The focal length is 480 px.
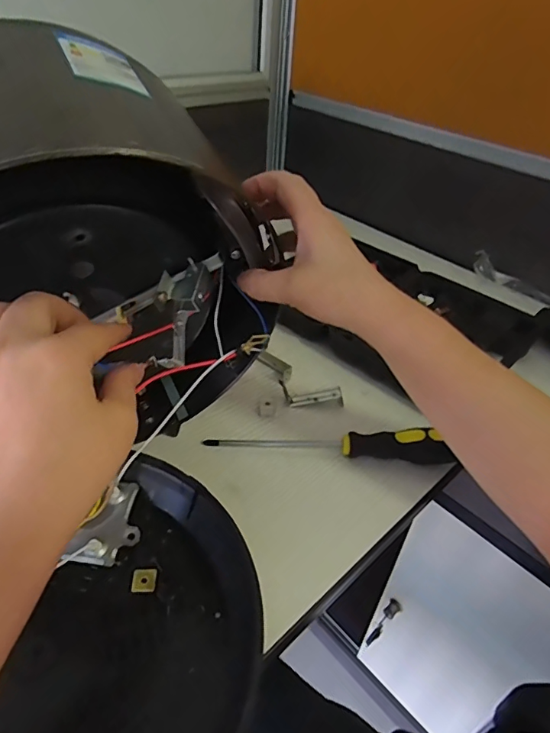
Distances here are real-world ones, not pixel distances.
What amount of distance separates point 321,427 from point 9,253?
28.1 centimetres

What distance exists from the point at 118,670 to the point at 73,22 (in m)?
0.925

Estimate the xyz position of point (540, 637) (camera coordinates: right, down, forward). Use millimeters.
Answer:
(309, 315, 559)

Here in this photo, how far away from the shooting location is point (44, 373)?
0.634 feet

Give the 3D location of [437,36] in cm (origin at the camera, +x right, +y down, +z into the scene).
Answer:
(24.2, -49.2, 71.5)

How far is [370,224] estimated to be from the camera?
80.0 cm

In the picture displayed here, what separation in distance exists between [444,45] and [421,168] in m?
0.194

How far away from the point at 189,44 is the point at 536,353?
730mm

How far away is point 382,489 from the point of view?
1.290ft

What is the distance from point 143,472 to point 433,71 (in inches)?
30.13

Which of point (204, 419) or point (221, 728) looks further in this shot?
point (204, 419)

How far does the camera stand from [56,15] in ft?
2.524

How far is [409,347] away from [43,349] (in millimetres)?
206

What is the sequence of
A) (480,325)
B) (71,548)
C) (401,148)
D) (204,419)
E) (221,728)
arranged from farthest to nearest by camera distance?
(401,148)
(480,325)
(204,419)
(71,548)
(221,728)

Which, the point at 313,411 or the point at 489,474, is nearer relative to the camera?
the point at 489,474

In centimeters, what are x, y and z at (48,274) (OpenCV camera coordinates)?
(-13.1, -5.3, 27.9)

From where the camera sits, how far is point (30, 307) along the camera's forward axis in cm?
22.6

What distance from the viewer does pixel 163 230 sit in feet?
0.982

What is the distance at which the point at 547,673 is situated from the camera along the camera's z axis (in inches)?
22.35

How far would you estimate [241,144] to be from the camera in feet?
2.880

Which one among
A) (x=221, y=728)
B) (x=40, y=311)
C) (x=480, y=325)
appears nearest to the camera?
(x=40, y=311)

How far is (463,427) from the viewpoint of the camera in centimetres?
31.6

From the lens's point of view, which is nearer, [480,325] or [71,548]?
[71,548]
